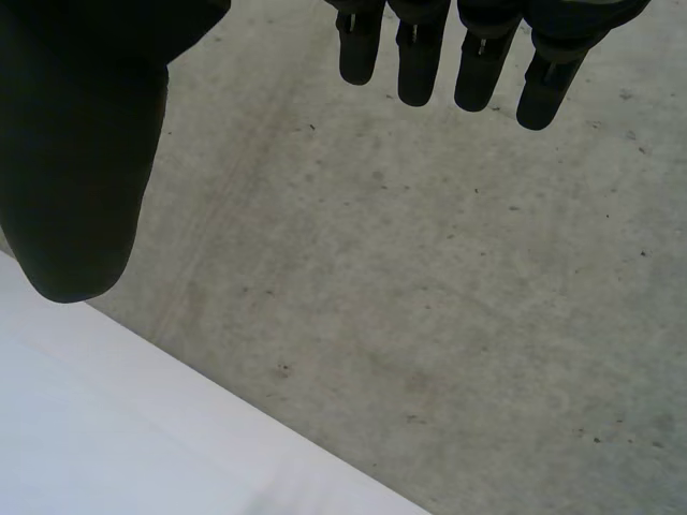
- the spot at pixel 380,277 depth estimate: 63.0 cm
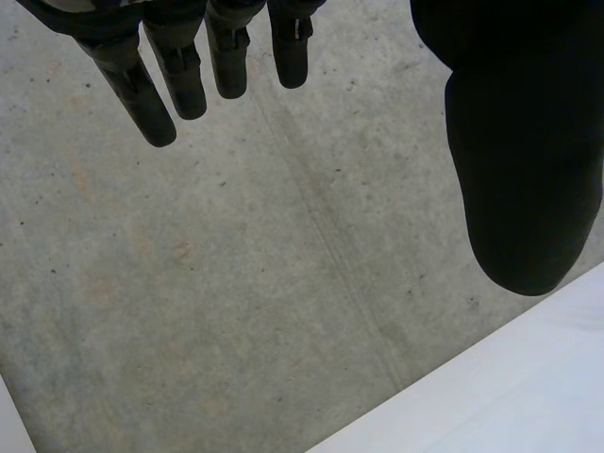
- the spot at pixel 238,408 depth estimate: 63.3 cm
